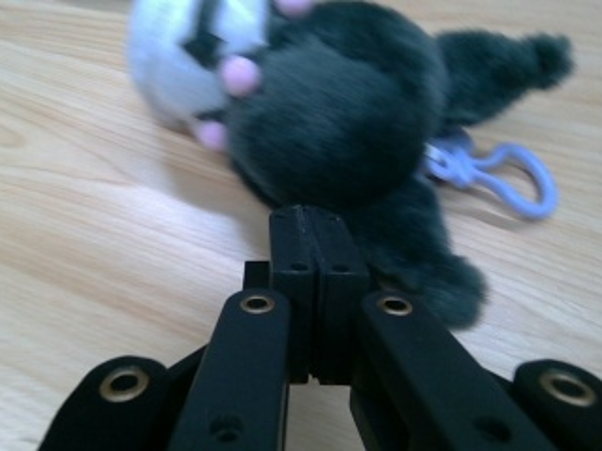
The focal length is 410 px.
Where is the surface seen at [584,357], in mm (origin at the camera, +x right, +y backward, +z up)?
(79, -120, -37)

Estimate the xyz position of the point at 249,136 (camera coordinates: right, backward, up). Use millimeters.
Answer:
(-14, -109, 24)

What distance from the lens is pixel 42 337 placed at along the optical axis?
4.39 inches

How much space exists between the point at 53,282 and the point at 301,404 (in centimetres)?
8.3

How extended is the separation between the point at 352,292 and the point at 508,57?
3.72 inches

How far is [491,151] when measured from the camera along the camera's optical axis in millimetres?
153

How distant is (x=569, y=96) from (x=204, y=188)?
0.15m

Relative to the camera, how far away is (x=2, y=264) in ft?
0.40

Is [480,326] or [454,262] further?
[480,326]

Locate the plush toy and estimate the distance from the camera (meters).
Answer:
(341, 113), 0.104 meters

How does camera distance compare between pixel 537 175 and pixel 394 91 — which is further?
pixel 537 175

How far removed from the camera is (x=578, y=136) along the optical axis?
0.16 meters

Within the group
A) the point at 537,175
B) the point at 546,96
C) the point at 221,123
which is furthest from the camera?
the point at 546,96

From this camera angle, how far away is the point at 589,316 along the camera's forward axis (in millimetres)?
126

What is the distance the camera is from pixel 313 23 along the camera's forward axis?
108 mm

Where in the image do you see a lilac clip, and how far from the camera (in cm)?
(501, 173), 15.1 cm

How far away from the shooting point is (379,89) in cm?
10.5

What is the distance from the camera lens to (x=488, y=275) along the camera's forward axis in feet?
0.43
